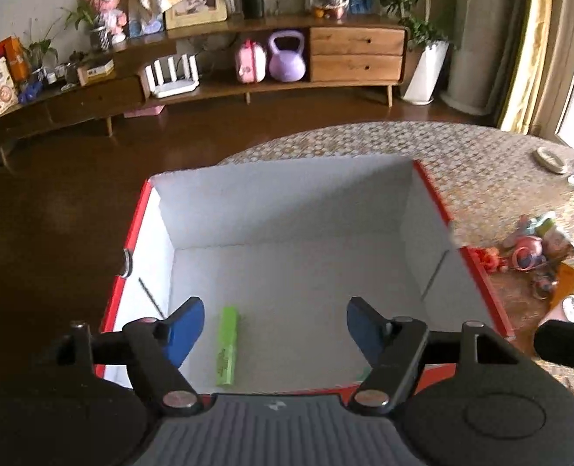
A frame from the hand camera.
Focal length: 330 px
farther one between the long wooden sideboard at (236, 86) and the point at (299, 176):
long wooden sideboard at (236, 86)
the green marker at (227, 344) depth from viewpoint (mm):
277
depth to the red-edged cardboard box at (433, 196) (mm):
278
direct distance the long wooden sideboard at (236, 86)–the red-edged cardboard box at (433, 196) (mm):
1478
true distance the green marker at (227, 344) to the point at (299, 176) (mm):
174
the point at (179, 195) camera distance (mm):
320
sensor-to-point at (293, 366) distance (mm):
278
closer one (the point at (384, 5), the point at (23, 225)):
point at (23, 225)
